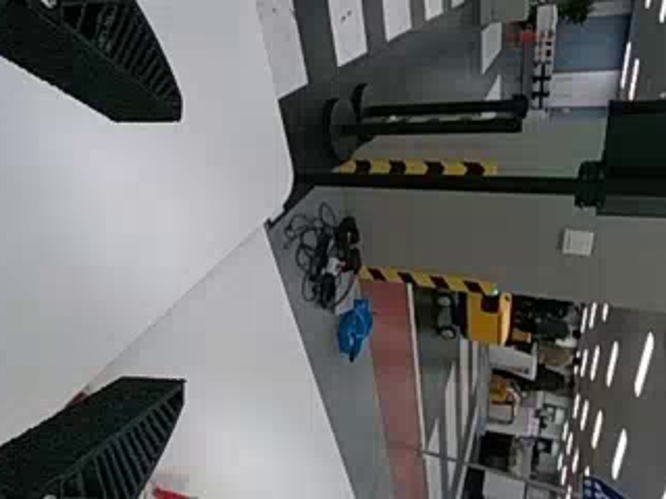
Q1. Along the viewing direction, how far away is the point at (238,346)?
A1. Approx. 0.574 meters

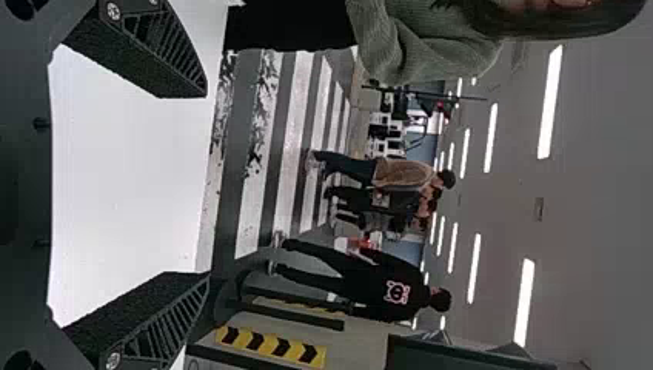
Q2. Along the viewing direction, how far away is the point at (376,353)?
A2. Approx. 2.310 meters

